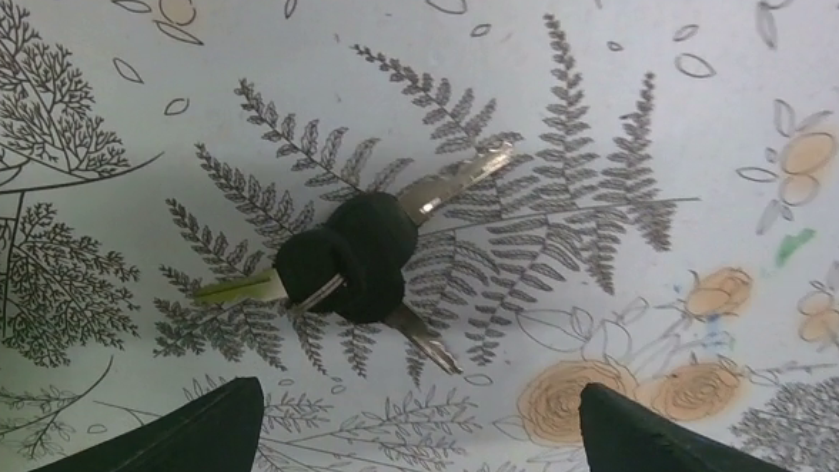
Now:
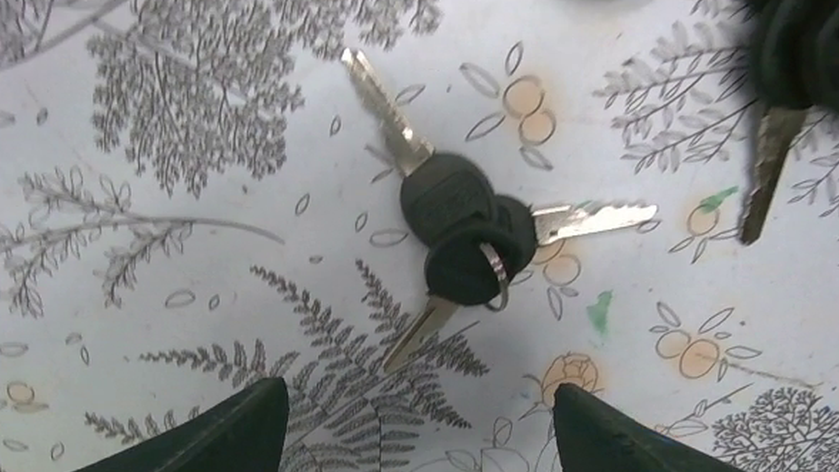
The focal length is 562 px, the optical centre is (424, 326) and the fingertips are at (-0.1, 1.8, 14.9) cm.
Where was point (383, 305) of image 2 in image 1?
[635, 134]
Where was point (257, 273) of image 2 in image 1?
[548, 24]
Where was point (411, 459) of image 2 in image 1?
[539, 300]
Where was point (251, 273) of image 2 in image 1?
[542, 19]
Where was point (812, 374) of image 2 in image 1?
out of view
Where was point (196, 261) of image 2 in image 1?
out of view
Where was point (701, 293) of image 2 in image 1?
out of view
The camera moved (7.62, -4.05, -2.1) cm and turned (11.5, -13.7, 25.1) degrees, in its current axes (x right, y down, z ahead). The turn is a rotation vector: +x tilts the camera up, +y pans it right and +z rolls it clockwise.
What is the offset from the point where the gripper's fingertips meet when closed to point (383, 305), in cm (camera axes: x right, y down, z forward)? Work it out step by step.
Match in image 1: (635, 134)
Lens distortion: small
With the camera's turn undone = (635, 134) rotated by (-11.5, 13.7, -25.1) degrees = (695, 135)
Parallax in x = 695 - 383 = 312 px
Pixels from centre = 695 - 424 = 271 px
Depth = (focal length × move right - pixels from centre × move ahead) / parallax = (562 × 7.62 - 271 × (-2.1)) / 312 = (4282.44 - (-569.1)) / 312 = 4851.54 / 312 = 15.5 cm
Right of the camera = (x - centre x) × depth / focal length = (383 - 424) × 15.5 / 562 = -1.1 cm
Down from the camera = (y - centre y) × depth / focal length = (305 - 326) × 15.5 / 562 = -0.6 cm
Offset = (right, down, depth) - fingertips = (-1.1, -0.6, 15.5) - (-0.1, 1.8, 14.9) = (-1.0, -2.4, 0.6) cm
If I closed now, would that point be between the fingertips? no
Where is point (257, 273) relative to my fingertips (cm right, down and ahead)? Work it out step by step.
Match in image 1: (548, 24)
Lens distortion: small
With the camera's turn undone = (548, 24) rotated by (-11.5, 13.7, -25.1) degrees = (560, 92)
Parallax in x = 560 - 257 = 303 px
Pixels from centre = 560 - 424 = 136 px
Depth = (focal length × move right - pixels from centre × move ahead) / parallax = (562 × 7.62 - 136 × (-2.1)) / 303 = (4282.44 - (-285.6)) / 303 = 4568.04 / 303 = 15.1 cm
Right of the camera = (x - centre x) × depth / focal length = (257 - 424) × 15.1 / 562 = -4.5 cm
Down from the camera = (y - centre y) × depth / focal length = (273 - 326) × 15.1 / 562 = -1.4 cm
Offset = (right, down, depth) - fingertips = (-4.5, -1.4, 15.1) - (-0.1, 1.8, 14.9) = (-4.4, -3.2, 0.2) cm
If I closed now, would that point be between the fingertips? no
